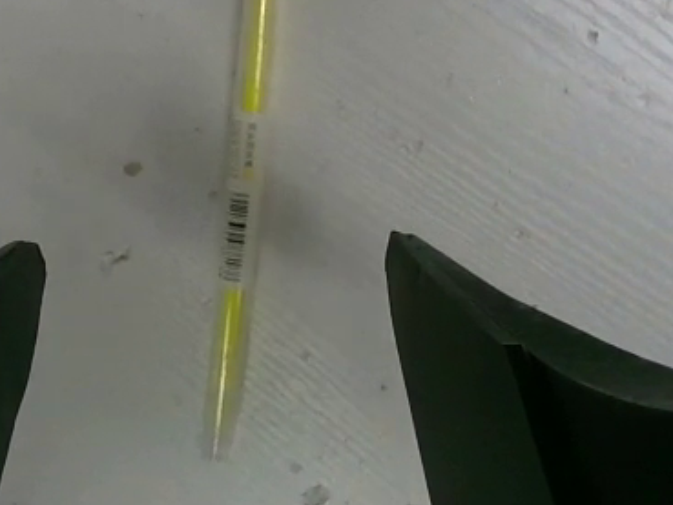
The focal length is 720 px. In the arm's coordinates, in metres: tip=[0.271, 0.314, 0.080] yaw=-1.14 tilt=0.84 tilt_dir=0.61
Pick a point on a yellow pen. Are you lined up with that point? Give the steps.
Yellow pen: pixel (245, 174)
Going straight down, the gripper lands at: (258, 218)
Gap right in the image ≈ -0.003 m
Gap up in the image ≈ 0.012 m
Image right, in the arm's axes = (cos(yaw), sin(yaw)) = (cos(-1.14), sin(-1.14)) = (0.418, -0.909)
Image up, in the arm's axes = (-sin(yaw), cos(yaw)) = (0.909, 0.418)
Move = gap right * image right + gap up * image up = -0.003 * (0.418, -0.909) + 0.012 * (0.909, 0.418) = (0.010, 0.008) m
Target = tip + move = (0.271, 0.314) + (0.010, 0.008) = (0.281, 0.322) m
Distance to move = sqrt(0.010^2 + 0.008^2) = 0.013 m
Lined up (within 0.02 m)? 0.013 < 0.02, so yes
